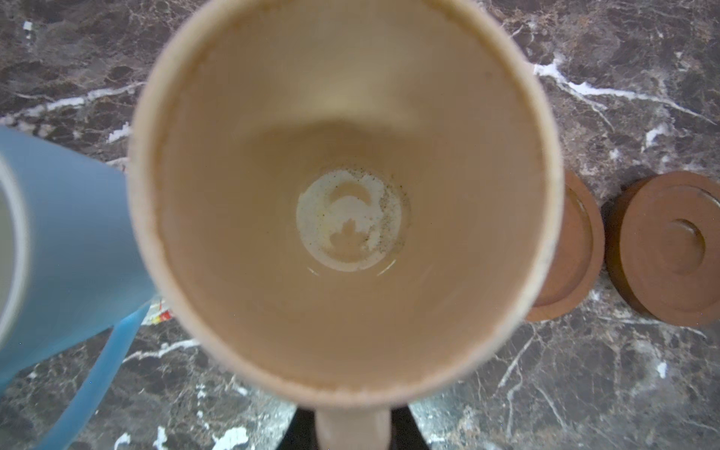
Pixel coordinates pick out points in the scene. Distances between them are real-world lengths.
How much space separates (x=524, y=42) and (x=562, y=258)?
0.160 meters

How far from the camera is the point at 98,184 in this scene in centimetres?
9.6

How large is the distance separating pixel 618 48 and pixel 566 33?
4.6 centimetres

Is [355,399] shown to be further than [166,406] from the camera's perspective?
No

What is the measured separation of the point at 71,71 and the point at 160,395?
8.61 inches

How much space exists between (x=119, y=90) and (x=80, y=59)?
0.110 ft

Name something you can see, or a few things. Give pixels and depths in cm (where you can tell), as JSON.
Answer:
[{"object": "blue mug", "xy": [78, 218], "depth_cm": 8.2}, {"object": "cream mug", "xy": [346, 203]}, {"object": "wooden discs", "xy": [670, 249]}]

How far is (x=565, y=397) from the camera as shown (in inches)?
7.45

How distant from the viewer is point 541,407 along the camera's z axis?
18.8cm

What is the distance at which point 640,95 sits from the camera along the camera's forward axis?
0.205 meters

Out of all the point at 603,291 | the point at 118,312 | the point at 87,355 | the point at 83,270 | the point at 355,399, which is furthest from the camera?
the point at 603,291

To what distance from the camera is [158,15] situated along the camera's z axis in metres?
0.182

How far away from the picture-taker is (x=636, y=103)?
0.671 feet

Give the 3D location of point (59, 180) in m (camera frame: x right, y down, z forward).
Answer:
(-0.093, -0.013, 0.081)

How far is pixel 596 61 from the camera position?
0.204 metres

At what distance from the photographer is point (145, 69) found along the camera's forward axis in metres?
0.179

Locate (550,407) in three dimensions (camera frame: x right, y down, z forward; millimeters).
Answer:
(150, 128, 188)

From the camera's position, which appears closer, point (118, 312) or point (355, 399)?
point (355, 399)
